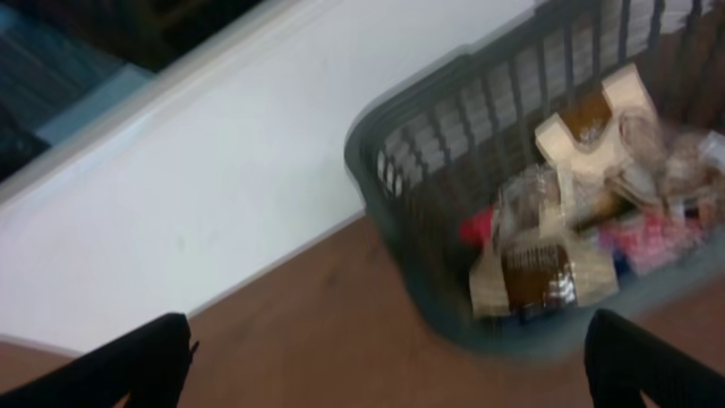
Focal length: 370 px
Would you say the surface at (102, 339) is behind the surface at (291, 153), depth-wise, from the camera's view? Yes or no?
=> Yes
Depth estimate for the surface at (158, 90), please. Answer in inches.
=> That's 18.4in.
In terms of depth, which comes first from the camera: the surface at (23, 311) or the surface at (90, 153)?
=> The surface at (90, 153) is closest.
From the camera, how far is the surface at (387, 367) in inches?
=> Somewhere near 20.9in.
